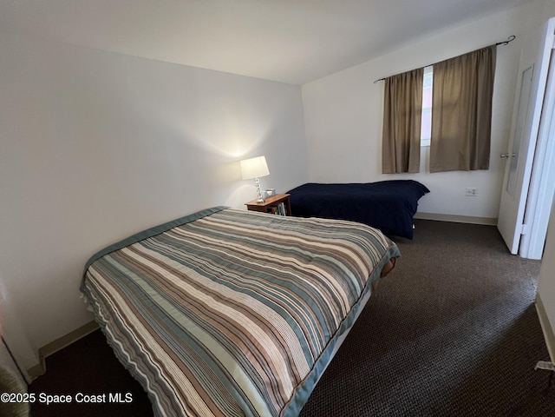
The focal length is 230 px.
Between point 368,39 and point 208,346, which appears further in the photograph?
point 368,39

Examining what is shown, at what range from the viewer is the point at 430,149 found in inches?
120

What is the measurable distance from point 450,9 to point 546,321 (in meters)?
2.69

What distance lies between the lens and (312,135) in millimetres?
4211

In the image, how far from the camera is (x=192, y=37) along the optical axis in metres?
1.94

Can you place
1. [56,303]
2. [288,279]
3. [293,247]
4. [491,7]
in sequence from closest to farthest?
[288,279] < [293,247] < [56,303] < [491,7]

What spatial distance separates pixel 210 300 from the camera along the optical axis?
3.43ft

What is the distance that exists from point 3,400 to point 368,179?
156 inches

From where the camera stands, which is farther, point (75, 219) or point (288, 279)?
point (75, 219)

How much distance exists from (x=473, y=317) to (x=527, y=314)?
0.34 m

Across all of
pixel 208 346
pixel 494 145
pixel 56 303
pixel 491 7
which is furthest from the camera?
pixel 494 145

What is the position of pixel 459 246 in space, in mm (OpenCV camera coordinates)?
(1990, 413, 2488)

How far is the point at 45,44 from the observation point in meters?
1.63

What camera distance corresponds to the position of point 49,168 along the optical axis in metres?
1.67

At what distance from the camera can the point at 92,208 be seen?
188 centimetres

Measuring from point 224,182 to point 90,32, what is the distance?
67.3 inches

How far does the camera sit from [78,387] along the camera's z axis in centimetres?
143

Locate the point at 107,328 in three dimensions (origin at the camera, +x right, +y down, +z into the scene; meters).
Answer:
(-0.87, 0.62, 1.17)

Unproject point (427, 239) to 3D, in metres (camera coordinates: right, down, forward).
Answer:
(1.82, 0.37, 2.75)

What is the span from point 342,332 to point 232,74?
3095 millimetres

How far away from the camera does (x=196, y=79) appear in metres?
2.56

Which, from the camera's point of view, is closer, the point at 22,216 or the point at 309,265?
the point at 309,265

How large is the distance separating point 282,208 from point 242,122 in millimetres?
1295
